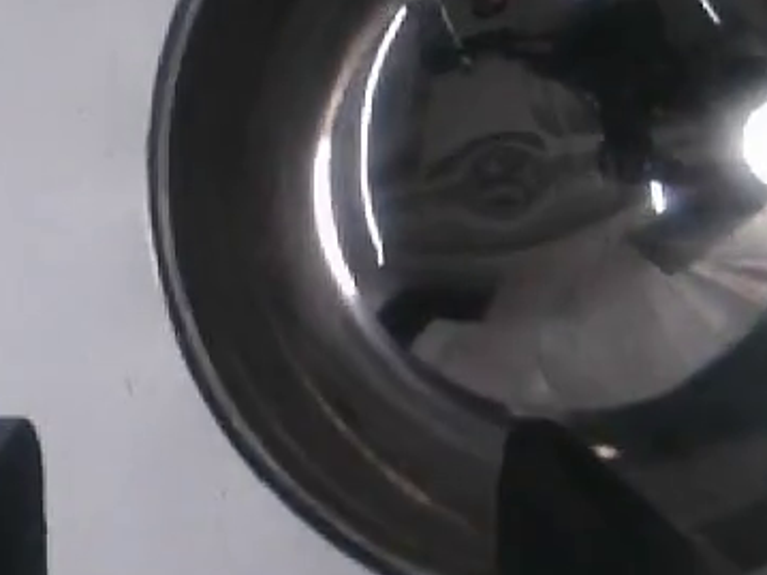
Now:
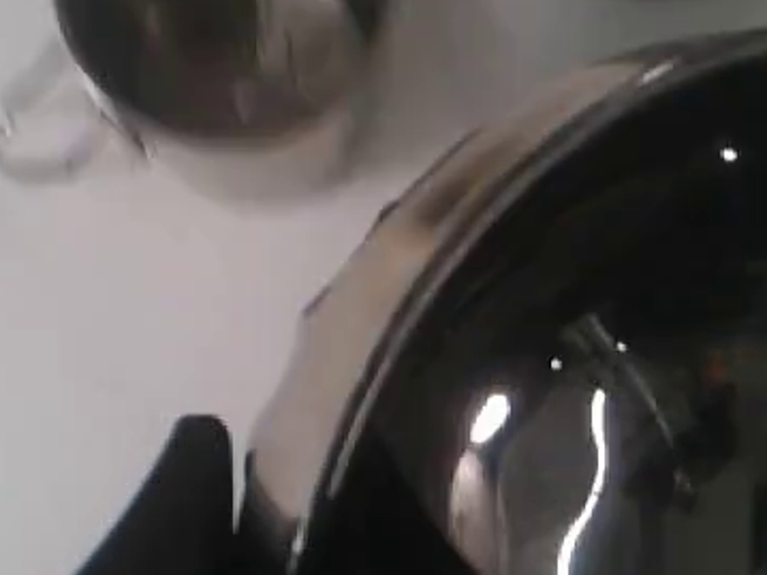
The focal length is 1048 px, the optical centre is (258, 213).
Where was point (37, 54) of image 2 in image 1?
out of view
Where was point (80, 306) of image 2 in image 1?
out of view
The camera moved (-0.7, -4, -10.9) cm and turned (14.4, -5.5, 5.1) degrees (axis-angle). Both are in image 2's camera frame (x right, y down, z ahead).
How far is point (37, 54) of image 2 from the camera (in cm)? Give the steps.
Same point in image 1: out of view, so can't triangulate
Estimated depth ≈ 34.9 cm
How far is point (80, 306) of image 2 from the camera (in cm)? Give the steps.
Same point in image 1: out of view, so can't triangulate
Estimated depth ≈ 32.8 cm
